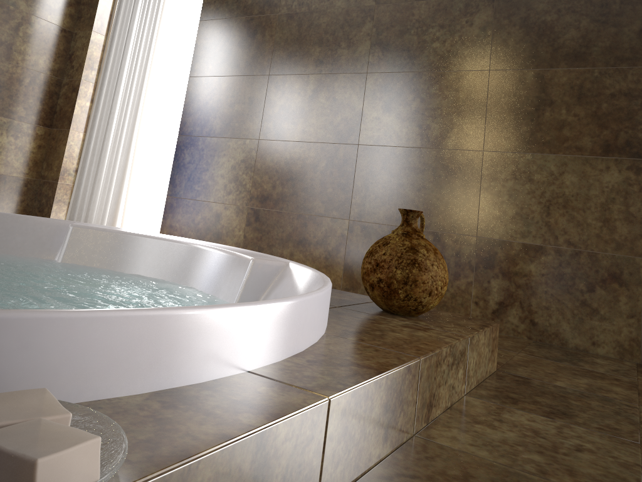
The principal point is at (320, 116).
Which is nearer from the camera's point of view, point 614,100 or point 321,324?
point 321,324

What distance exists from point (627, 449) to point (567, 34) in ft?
5.36

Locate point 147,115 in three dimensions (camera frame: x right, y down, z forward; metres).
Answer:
(-1.28, -0.01, 3.99)

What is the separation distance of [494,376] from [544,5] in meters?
1.55

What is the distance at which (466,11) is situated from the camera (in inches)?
97.6

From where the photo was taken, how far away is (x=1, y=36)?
3469 mm

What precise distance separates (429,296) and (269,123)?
1.67m

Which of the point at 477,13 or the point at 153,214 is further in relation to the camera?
the point at 153,214

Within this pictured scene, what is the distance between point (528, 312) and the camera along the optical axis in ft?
6.79

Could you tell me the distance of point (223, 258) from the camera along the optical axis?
1.66 m

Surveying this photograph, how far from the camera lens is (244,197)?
9.32 ft

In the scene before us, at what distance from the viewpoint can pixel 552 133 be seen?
2177 mm

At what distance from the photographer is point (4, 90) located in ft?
11.5

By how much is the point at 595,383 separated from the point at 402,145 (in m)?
1.22

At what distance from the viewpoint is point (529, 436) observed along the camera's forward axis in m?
0.98

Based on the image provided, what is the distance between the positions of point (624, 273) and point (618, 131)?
52 cm

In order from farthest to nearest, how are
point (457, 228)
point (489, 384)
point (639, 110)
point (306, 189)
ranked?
point (306, 189), point (457, 228), point (639, 110), point (489, 384)

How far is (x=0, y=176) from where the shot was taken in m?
3.48

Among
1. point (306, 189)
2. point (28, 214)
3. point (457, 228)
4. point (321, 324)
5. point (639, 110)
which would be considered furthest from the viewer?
point (28, 214)

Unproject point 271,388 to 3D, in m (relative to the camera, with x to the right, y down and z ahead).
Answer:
(-0.06, 0.33, 0.66)

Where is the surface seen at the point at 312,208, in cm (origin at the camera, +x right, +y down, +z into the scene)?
(-4, 45, 263)

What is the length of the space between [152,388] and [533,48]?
2.10 metres
